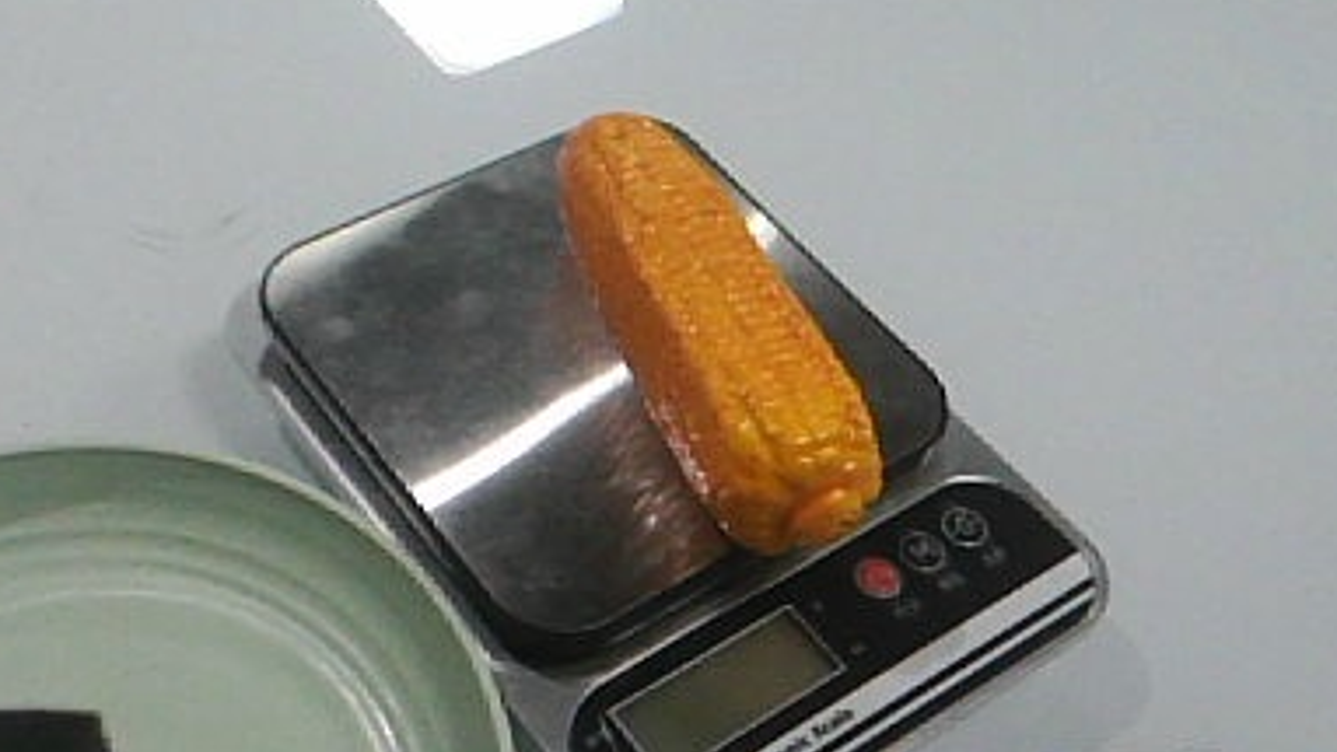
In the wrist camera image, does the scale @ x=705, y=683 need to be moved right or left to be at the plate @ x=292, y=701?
left

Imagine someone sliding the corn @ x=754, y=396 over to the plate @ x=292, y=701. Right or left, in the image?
left

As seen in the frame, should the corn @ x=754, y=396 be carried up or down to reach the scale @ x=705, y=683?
down

